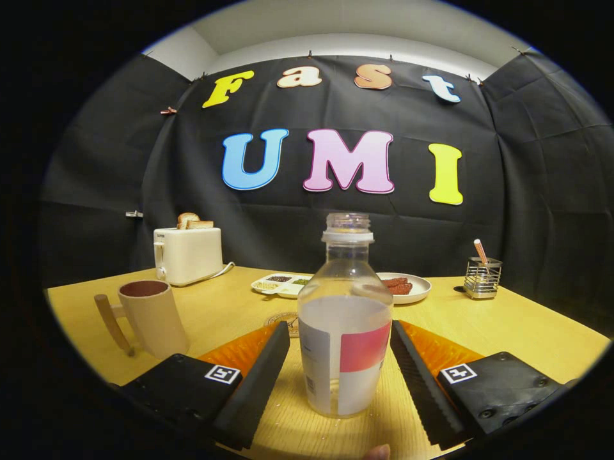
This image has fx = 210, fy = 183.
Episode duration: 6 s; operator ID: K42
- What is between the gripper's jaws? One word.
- Bottle
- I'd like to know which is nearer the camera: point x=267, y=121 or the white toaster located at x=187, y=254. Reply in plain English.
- Closer: the white toaster located at x=187, y=254
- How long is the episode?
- The episode lasts 6 seconds.
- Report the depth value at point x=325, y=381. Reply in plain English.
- Looks like 10cm.
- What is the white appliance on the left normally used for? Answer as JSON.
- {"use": "toasting bread"}
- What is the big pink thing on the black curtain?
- It is a letter M.
